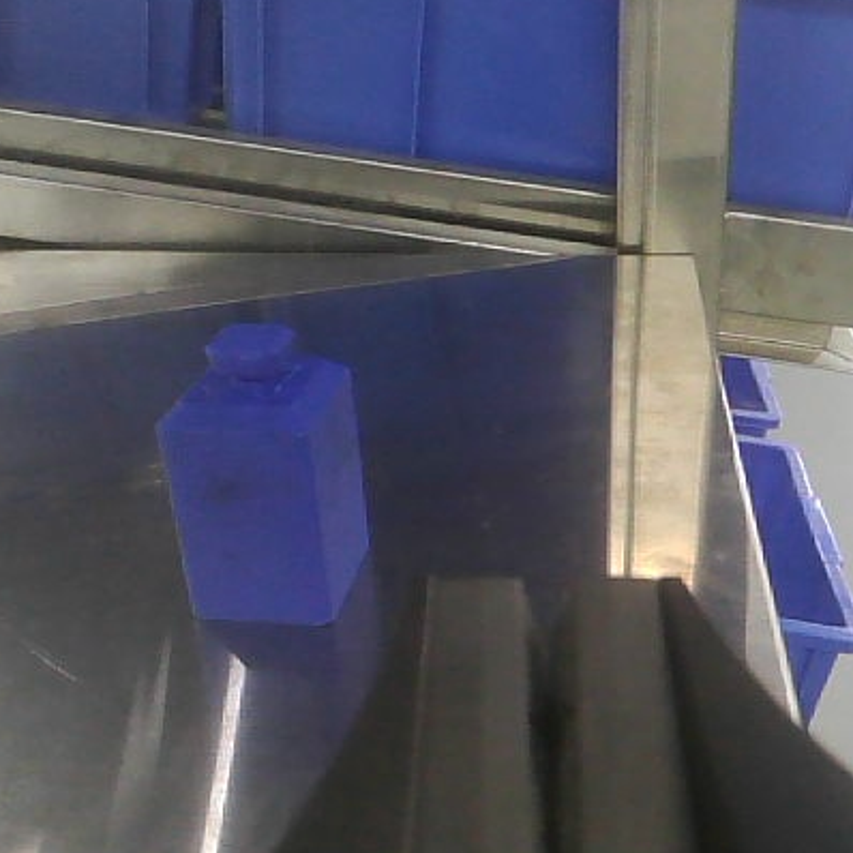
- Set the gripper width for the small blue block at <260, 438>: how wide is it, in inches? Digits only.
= 2.2
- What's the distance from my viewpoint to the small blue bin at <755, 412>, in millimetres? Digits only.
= 1284
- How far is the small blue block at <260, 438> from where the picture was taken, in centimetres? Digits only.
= 29.2
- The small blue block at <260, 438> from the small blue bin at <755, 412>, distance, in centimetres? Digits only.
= 104.8
